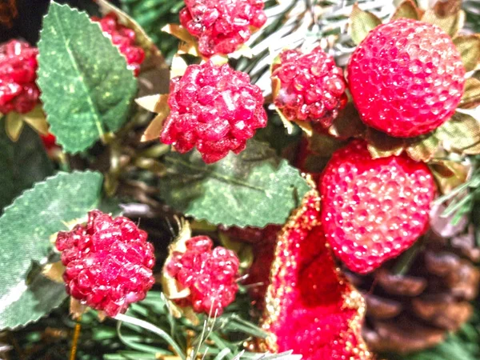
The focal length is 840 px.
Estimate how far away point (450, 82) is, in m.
0.179
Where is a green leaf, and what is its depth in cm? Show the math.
Pixel: (234, 186)
Edges: (160, 185), (307, 190)
Size in pixels = sqrt((307 - 160)**2 + (190 - 185)**2) = 147 px
Real size ~ 3.5 cm
Distance from the camera = focal length * real size / size in pixels = 840 * 3.5 / 147 = 20.0 cm
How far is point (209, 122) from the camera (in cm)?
17.2
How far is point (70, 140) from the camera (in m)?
0.208
